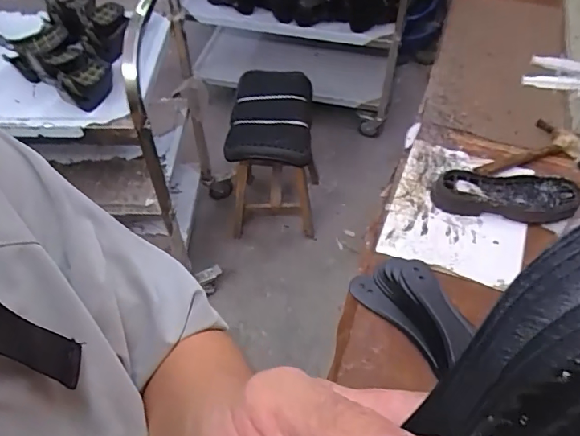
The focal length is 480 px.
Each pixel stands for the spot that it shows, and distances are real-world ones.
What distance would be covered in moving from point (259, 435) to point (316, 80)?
1.997 meters

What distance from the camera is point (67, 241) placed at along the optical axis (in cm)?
28.2

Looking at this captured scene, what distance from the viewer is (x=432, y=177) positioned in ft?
3.058

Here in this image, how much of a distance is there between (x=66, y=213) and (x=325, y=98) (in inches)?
70.98

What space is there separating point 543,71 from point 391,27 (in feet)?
3.216

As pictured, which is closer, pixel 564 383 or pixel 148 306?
pixel 564 383

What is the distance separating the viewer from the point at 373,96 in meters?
1.940

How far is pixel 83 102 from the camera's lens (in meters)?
1.026

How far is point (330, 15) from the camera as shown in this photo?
1.777 meters

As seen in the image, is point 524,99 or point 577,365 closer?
point 577,365

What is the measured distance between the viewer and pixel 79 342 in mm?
269

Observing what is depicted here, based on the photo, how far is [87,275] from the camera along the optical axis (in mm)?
285

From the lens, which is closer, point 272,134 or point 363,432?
point 363,432

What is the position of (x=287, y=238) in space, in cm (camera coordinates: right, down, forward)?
(-1.0, 7.4, 175.2)

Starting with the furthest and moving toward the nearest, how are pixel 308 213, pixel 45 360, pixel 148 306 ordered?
pixel 308 213, pixel 148 306, pixel 45 360

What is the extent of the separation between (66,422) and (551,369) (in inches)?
9.97

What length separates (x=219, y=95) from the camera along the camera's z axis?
217.9cm

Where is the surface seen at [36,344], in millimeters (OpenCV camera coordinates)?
(-127, 64, 243)

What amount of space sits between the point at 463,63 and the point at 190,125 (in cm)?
85.4

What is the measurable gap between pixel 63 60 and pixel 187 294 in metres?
0.915

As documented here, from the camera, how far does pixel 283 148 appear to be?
1351mm

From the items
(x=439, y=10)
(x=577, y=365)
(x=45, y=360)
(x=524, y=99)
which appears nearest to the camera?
(x=577, y=365)

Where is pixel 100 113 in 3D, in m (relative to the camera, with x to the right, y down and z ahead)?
(-0.401, -0.222, 1.023)
